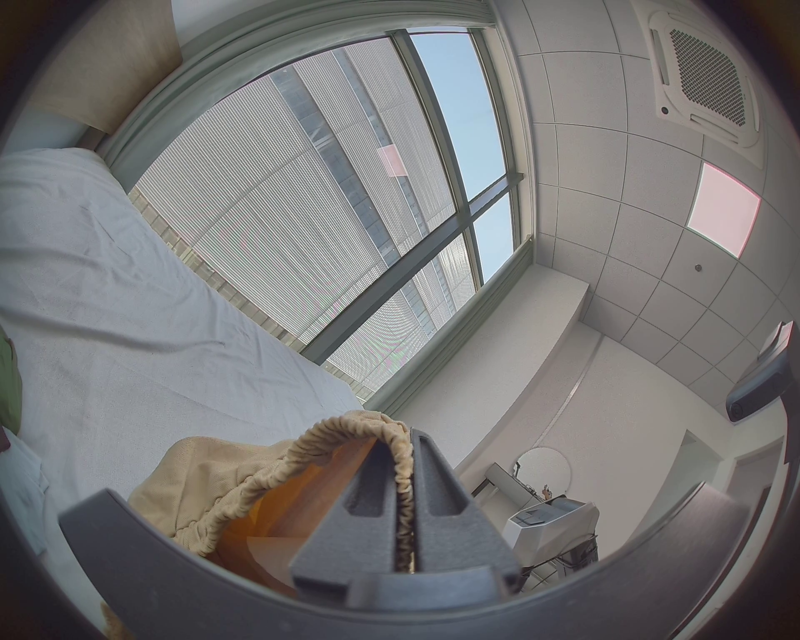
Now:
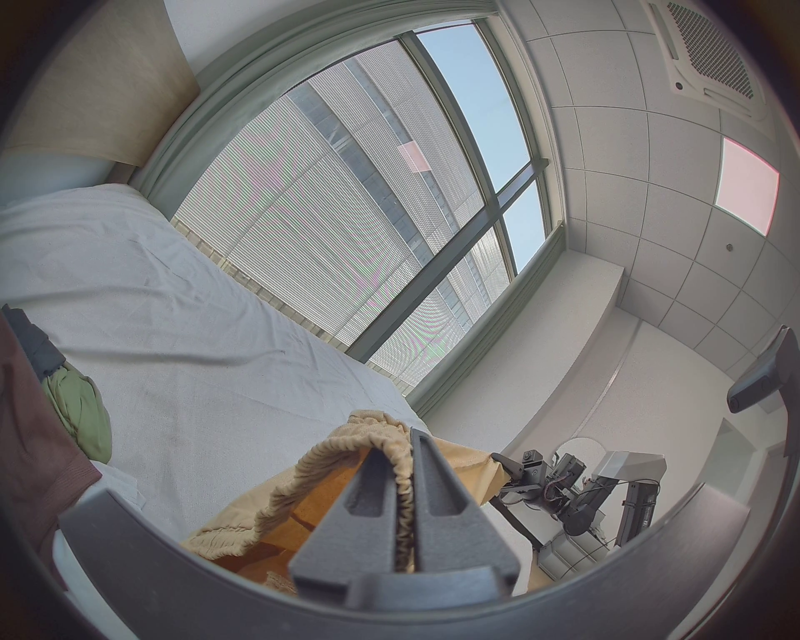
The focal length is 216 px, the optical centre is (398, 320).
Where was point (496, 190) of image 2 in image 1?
[469, 198]
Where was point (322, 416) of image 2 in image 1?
[258, 418]
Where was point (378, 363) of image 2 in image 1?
[341, 367]
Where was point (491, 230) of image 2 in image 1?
[461, 238]
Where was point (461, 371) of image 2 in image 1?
[423, 379]
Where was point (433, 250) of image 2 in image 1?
[401, 254]
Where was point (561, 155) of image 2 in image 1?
[537, 170]
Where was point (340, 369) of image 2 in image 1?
[290, 369]
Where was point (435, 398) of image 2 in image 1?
[395, 406]
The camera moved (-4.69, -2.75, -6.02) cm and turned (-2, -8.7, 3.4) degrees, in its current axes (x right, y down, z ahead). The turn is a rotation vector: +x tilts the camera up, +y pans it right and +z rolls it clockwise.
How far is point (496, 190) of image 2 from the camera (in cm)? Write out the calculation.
Match in image 1: (469, 198)
Lens distortion: too large to triangulate
Estimated depth ≈ 162.6 cm
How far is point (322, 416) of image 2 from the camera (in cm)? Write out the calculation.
Match in image 1: (258, 418)
Lens distortion: too large to triangulate
Estimated depth ≈ 58.7 cm
